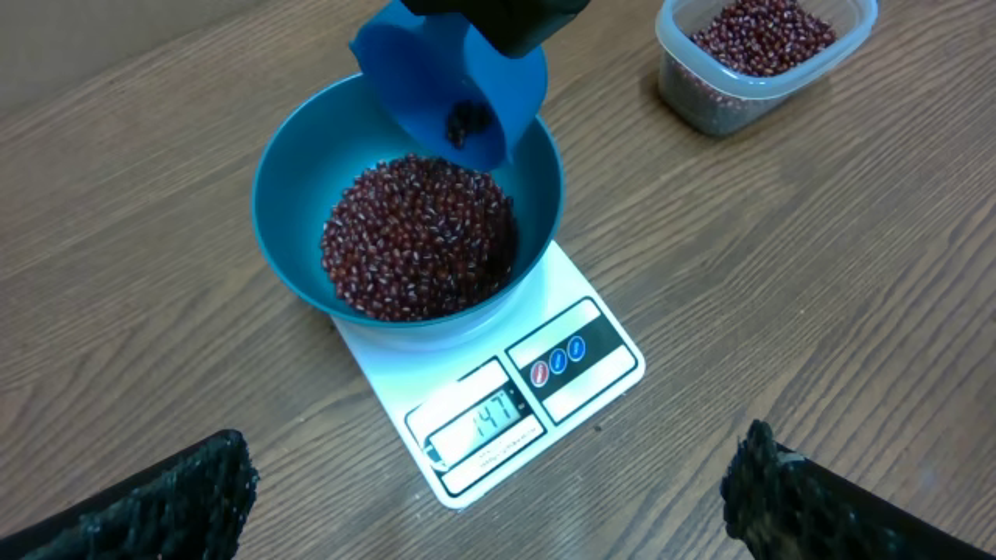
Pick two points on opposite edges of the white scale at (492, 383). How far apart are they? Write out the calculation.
True size: about 15.2 cm
Opposite edges: (390, 420), (597, 296)
Size in the image = sqrt((597 - 390)^2 + (420 - 296)^2) = 241 px
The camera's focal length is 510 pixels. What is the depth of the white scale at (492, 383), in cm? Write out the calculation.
Distance from the camera = focal length * true size / size in the image = 510 * 15.2 / 241 = 32.2 cm
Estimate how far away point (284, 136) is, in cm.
28.4
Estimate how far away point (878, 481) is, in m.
0.307
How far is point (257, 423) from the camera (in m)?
0.317
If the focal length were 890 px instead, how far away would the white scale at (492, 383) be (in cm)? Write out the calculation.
Distance from the camera = focal length * true size / size in the image = 890 * 15.2 / 241 = 56.1 cm
